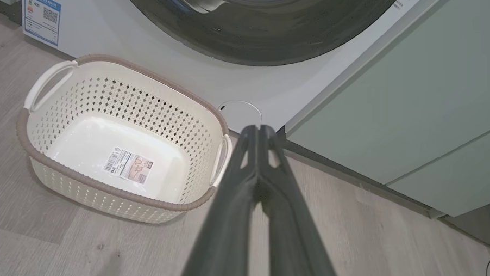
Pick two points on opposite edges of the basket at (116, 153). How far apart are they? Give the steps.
Actual span ≈ 24.9 cm
Edges: (91, 207), (154, 74)
Span in pixels = sqrt((154 - 91)^2 + (207 - 74)^2) = 147 px
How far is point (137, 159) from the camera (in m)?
0.541
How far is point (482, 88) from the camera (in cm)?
56.4
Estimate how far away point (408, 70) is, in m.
0.542
